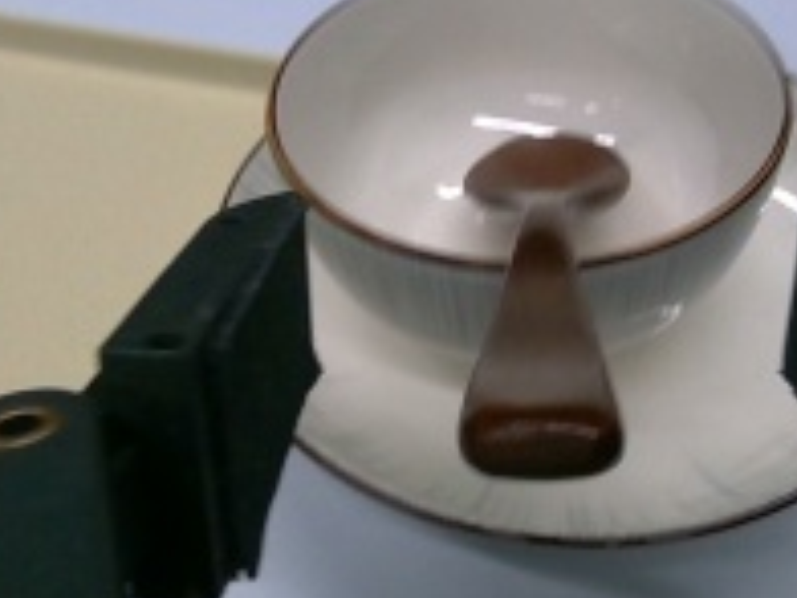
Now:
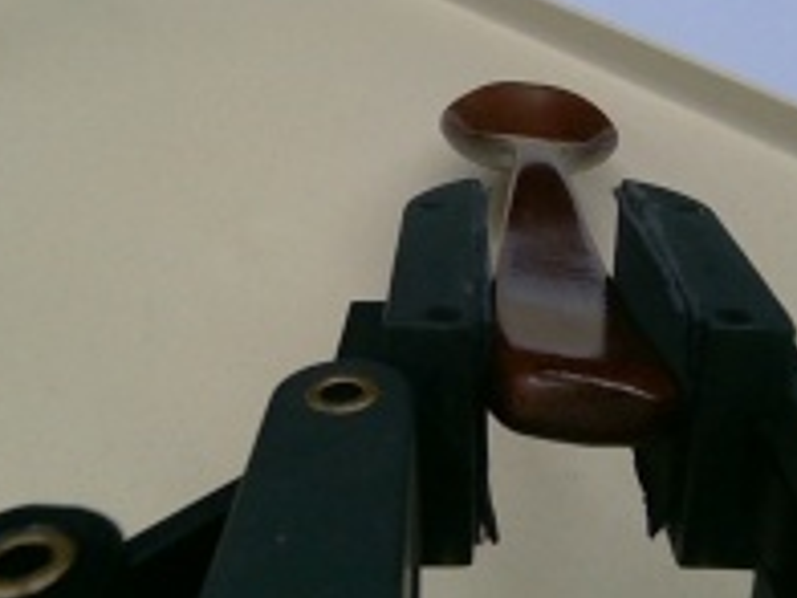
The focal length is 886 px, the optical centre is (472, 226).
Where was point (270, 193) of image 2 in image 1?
out of view
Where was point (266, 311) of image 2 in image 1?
out of view
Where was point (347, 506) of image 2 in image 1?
on the gripper
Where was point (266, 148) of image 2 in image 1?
out of view
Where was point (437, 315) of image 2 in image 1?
on the gripper
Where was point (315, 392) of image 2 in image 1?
on the gripper
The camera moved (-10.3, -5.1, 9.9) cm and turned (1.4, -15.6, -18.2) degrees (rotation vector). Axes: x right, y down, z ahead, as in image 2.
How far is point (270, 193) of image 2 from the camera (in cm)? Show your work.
In image 1: out of view, so can't triangulate
Depth: about 23.9 cm
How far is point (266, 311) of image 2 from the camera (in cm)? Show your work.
In image 1: out of view, so can't triangulate
Depth: about 20.9 cm
